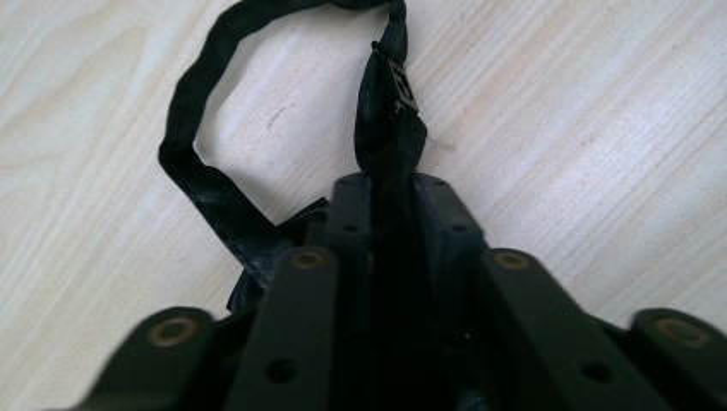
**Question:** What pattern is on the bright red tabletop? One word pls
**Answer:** Woodgrain, but the tabletop is pale, not red.

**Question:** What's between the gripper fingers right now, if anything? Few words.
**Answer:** A dark fabric band

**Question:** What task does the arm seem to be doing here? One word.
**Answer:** Grasping

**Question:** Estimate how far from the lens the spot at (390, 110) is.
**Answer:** about 101 mm

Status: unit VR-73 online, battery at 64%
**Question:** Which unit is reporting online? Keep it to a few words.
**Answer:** Unit VR-73

